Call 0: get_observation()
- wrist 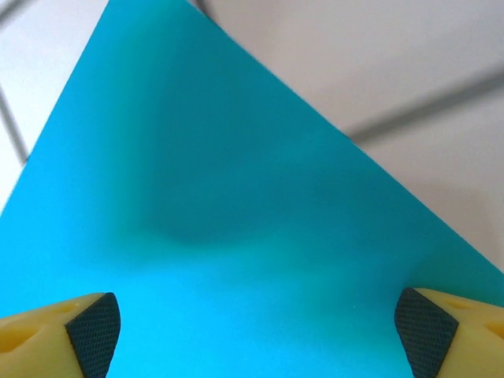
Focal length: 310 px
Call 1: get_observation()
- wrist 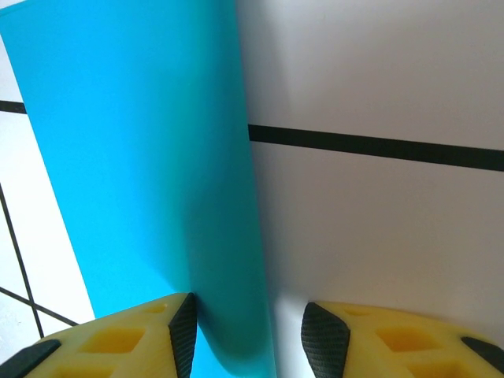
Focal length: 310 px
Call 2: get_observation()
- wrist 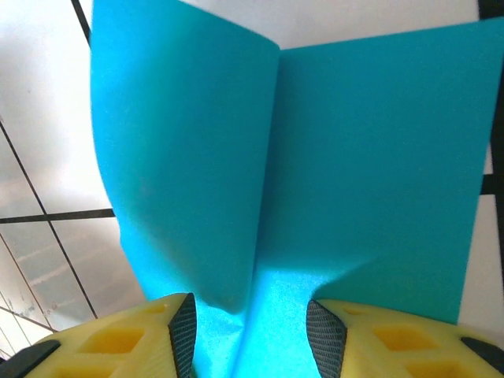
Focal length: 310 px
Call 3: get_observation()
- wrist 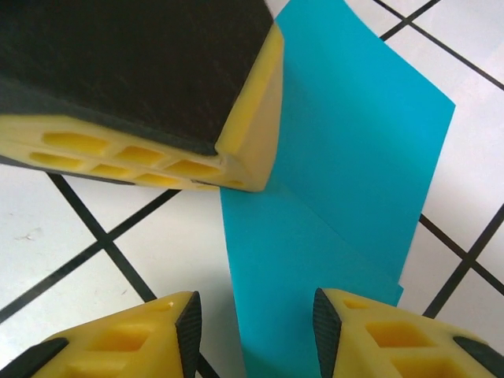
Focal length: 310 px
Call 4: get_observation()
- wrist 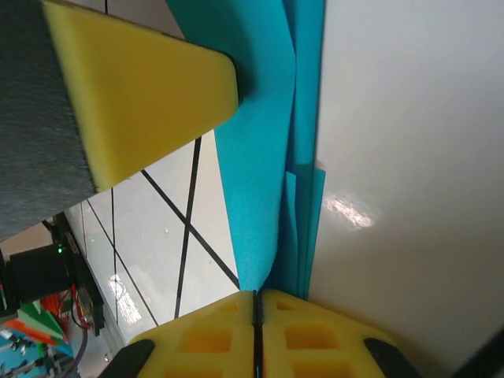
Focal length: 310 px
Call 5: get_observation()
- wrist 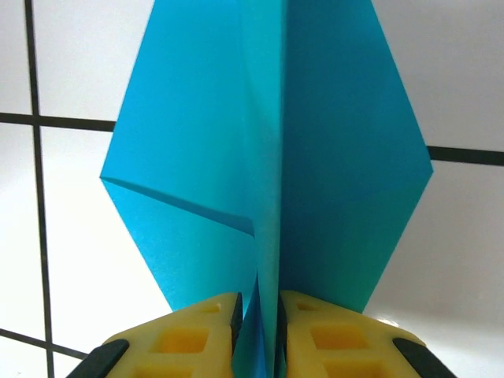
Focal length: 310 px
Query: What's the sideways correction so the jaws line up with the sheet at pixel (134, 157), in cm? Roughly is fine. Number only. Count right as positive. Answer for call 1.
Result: -3
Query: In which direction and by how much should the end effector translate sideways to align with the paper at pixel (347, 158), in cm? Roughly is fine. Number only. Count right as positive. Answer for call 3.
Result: +4
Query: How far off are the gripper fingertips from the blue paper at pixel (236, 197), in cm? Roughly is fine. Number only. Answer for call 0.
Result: 4
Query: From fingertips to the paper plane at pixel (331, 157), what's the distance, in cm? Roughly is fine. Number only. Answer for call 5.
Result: 5
